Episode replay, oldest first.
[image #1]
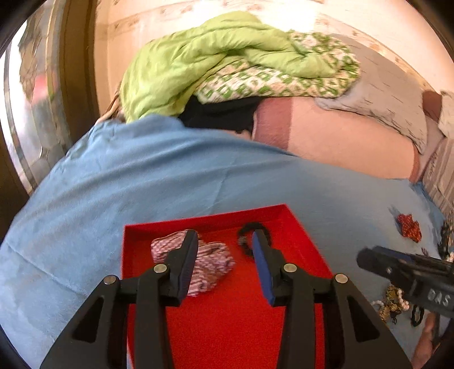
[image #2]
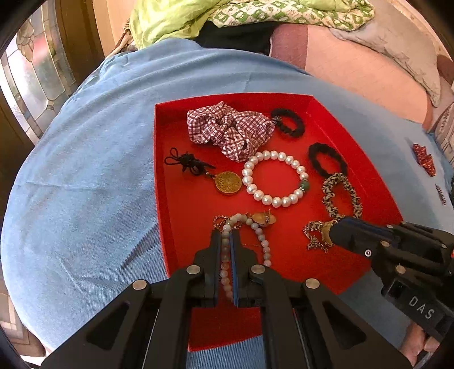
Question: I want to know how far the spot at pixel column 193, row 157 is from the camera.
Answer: 0.160 metres

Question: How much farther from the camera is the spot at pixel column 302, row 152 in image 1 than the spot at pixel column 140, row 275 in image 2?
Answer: 0.374 metres

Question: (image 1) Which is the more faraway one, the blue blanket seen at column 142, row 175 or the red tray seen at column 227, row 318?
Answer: the blue blanket

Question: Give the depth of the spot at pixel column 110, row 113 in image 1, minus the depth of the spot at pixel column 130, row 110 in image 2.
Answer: 0.282 metres

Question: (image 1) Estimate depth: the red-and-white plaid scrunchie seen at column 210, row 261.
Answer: 0.177 metres

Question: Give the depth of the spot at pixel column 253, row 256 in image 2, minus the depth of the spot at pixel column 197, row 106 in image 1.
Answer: -0.410 metres

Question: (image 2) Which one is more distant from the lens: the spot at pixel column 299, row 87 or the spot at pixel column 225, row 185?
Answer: the spot at pixel column 299, row 87

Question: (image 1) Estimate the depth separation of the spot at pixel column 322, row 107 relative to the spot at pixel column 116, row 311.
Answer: 0.383 metres

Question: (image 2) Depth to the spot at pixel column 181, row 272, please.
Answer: 0.076 metres

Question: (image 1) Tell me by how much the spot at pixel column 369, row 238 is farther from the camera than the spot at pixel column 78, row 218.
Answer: 0.039 metres

